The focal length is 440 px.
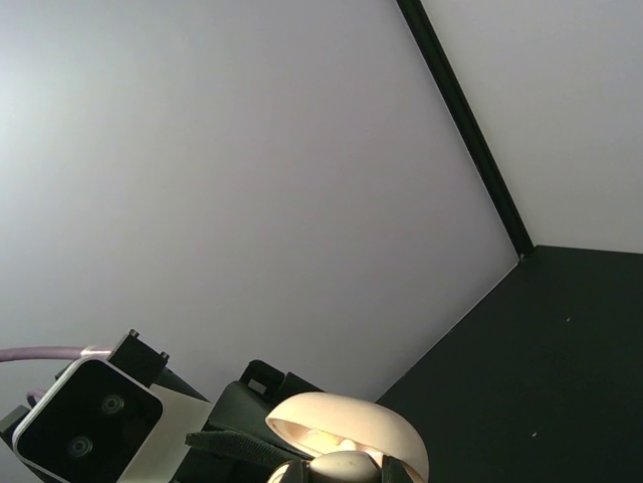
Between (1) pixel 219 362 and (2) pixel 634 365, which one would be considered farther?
(1) pixel 219 362

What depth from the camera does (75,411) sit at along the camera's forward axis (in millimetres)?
170

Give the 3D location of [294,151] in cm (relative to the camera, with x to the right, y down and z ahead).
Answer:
(-4.5, -15.5, 75.4)

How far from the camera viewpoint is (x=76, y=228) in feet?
2.08

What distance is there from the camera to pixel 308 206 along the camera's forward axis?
0.77 metres

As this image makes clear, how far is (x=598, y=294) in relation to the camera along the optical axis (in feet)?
2.34

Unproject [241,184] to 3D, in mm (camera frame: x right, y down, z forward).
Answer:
(-131, -93, 722)

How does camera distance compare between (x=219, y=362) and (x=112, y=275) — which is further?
(x=219, y=362)

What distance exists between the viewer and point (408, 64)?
0.83m

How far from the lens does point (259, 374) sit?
0.21 meters

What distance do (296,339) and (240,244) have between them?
19.8cm

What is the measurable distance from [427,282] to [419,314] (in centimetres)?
6.7

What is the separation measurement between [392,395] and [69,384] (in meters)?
0.69

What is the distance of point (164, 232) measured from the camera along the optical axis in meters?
0.68

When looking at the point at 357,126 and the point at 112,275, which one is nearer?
the point at 112,275

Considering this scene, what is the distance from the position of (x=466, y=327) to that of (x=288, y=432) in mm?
765

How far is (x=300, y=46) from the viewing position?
0.75 meters

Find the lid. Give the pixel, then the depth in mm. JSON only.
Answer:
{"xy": [348, 421], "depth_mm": 119}
